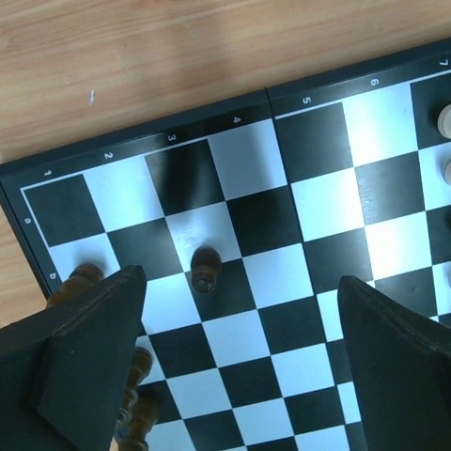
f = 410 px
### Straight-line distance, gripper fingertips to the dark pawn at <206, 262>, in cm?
Around 5.5 centimeters, I'd say.

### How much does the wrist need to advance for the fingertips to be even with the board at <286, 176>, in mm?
Roughly 65 millimeters.

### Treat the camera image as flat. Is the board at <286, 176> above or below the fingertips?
In the camera image, the board at <286, 176> is above the fingertips.

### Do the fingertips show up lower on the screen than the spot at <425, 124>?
Yes.

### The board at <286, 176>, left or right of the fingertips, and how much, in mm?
Probably 21 millimeters right.

